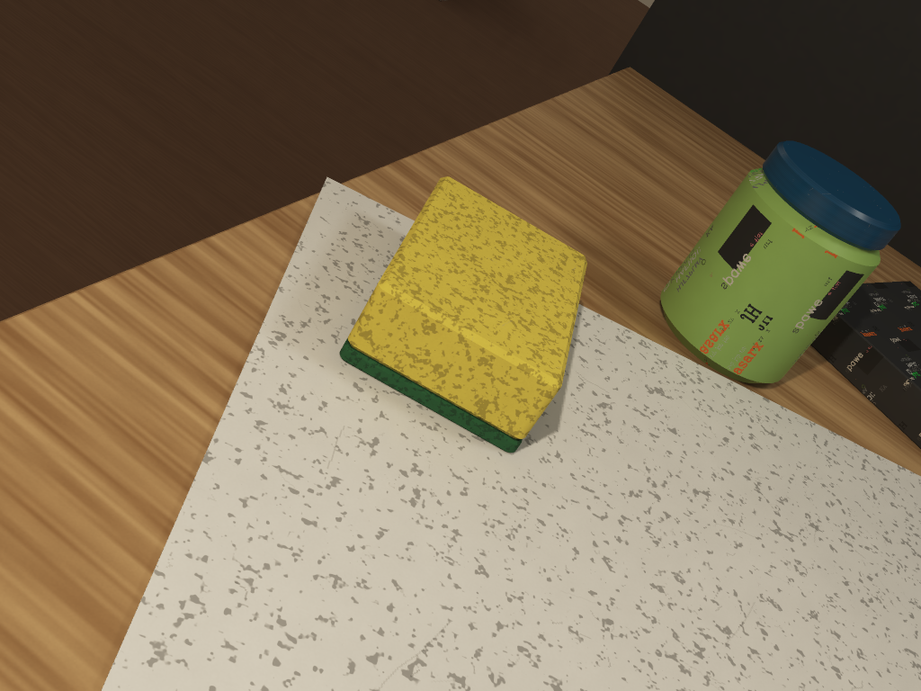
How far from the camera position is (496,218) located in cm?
44.1

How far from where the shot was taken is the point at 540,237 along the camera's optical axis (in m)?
0.447

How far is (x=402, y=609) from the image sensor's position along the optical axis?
30.0 centimetres

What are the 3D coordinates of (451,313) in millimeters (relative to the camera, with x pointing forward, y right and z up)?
(365, -3, 11)

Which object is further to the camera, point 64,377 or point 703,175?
point 703,175

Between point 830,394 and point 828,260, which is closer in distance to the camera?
point 828,260

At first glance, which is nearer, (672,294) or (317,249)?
(317,249)

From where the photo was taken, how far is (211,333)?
0.356 meters

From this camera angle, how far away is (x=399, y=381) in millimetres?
374

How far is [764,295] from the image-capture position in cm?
49.4

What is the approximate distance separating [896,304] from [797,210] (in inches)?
8.51

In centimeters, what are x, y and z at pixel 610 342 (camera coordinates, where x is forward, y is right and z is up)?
(48.5, 6.7, 0.1)

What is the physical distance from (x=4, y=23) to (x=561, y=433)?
71.15 inches

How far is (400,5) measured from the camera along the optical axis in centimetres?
306.0

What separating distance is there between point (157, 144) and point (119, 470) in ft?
5.395

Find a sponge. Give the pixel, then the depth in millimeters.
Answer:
(472, 316), 370 millimeters

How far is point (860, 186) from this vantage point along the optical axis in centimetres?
50.9

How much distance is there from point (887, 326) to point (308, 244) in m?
0.361
